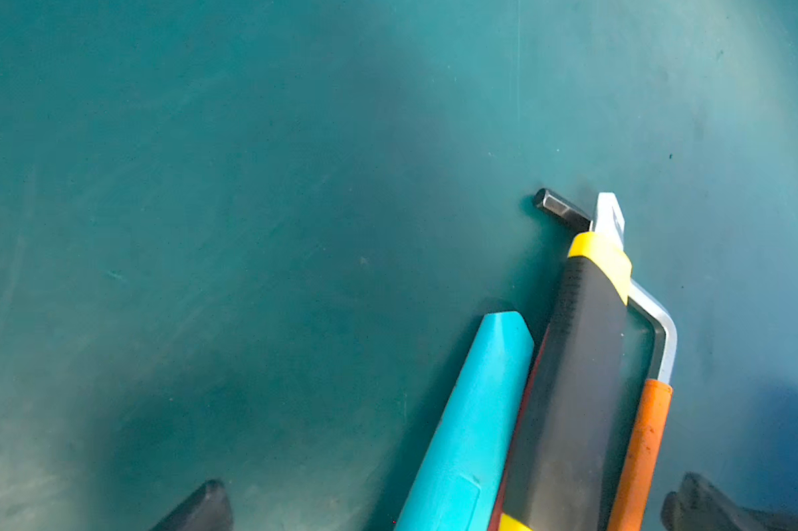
Question: In normalised coordinates running from -1 at the left edge to +1 at the right edge, is the black-and-yellow knife at x=575, y=388's horizontal coordinate negative or positive?
a. negative
b. positive
Answer: b

Question: Which side of the gripper, from the camera's view, would an incorrect description put the black-and-yellow knife at x=575, y=388 on, left or right?
a. left
b. right
Answer: a

